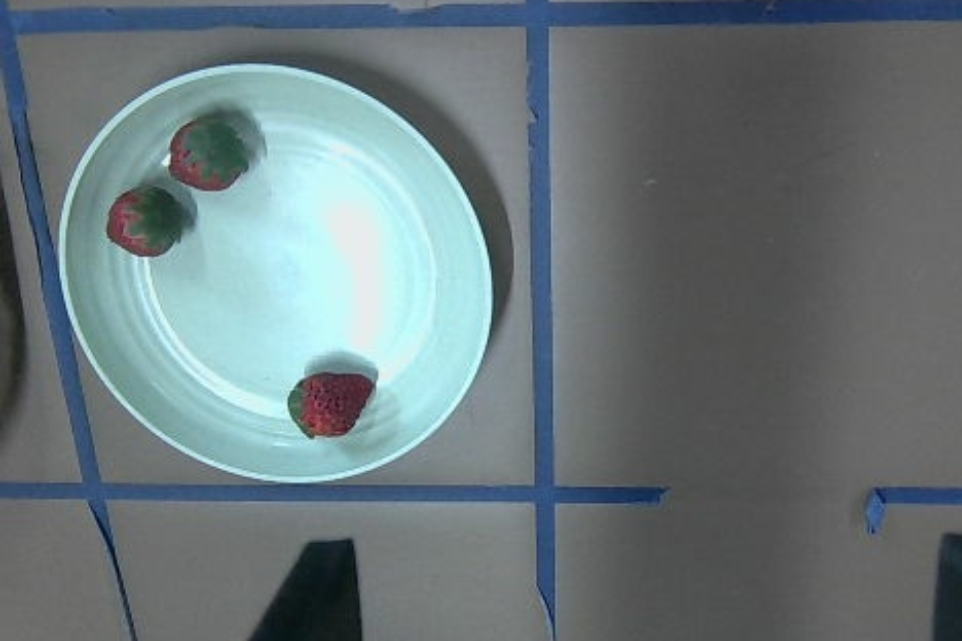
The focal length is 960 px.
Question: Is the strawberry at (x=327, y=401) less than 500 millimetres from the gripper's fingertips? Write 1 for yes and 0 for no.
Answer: 1

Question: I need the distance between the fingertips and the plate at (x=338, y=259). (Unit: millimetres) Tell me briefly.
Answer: 322 millimetres in a straight line.

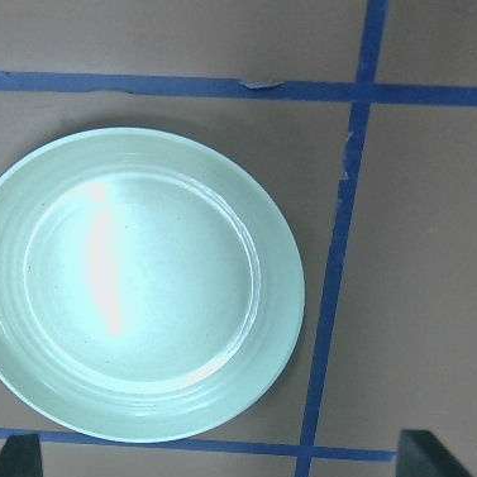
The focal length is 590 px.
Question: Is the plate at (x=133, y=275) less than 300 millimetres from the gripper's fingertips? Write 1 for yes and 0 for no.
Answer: 1

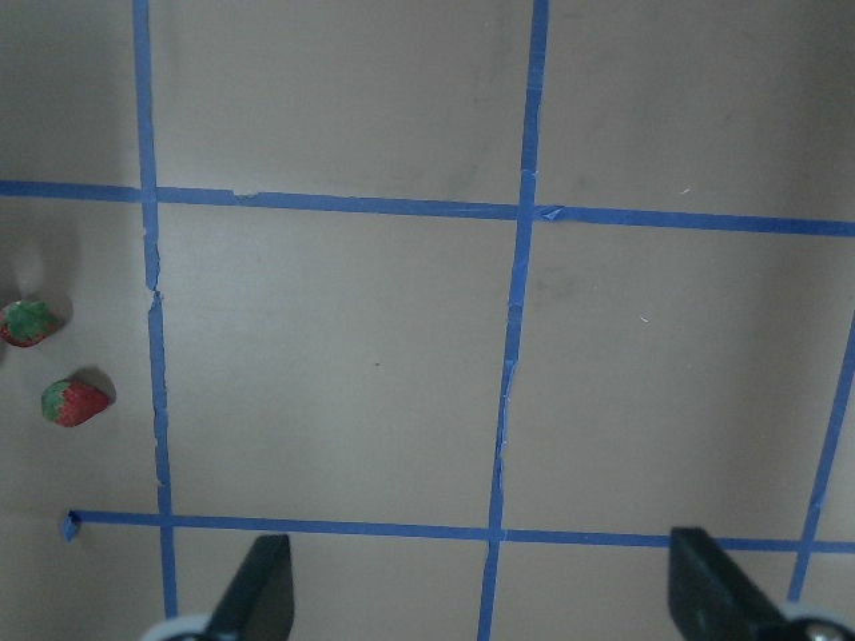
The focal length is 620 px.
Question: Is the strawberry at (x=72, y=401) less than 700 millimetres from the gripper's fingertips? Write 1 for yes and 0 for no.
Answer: 1

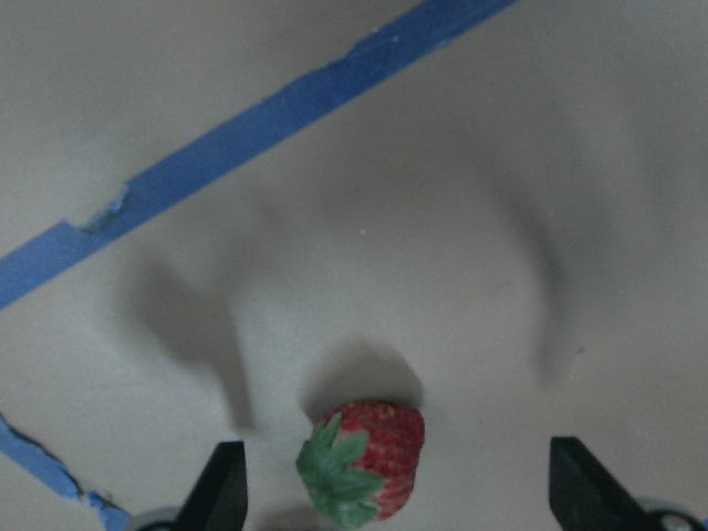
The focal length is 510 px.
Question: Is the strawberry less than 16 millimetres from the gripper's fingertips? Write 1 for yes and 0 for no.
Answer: 0

